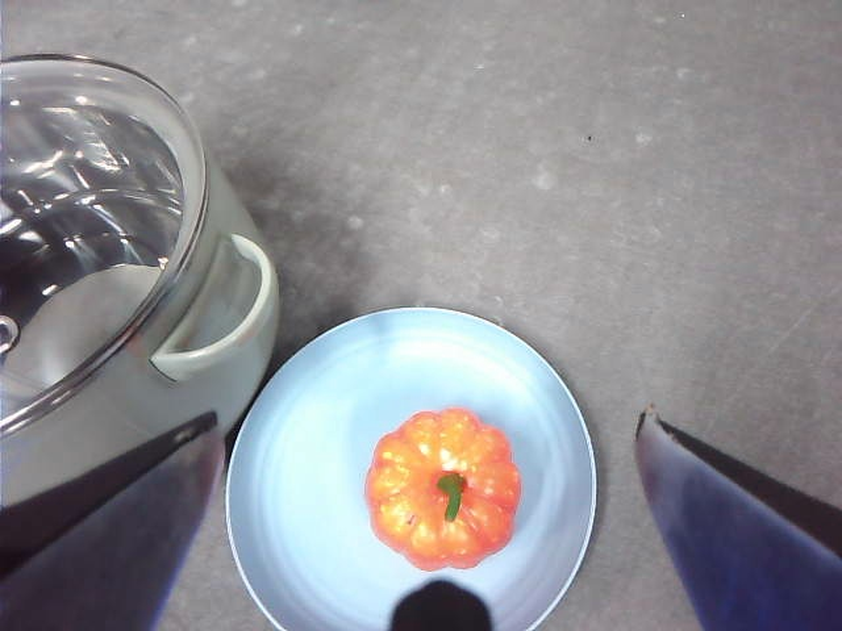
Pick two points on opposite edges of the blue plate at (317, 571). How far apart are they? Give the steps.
Physical size ≈ 15.9 cm
Edges: (411, 309), (411, 590)
Apparent size = 590 − 309 = 281 px
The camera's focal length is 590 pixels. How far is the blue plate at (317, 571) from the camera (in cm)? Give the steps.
Distance = focal length × physical size ÷ apparent size = 590 × 15.9 ÷ 281 = 33.4 cm
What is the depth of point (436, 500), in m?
0.28
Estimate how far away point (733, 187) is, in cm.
43.1
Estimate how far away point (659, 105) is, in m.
0.48
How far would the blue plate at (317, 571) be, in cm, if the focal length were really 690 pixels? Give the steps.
Distance = focal length × physical size ÷ apparent size = 690 × 15.9 ÷ 281 = 39.0 cm
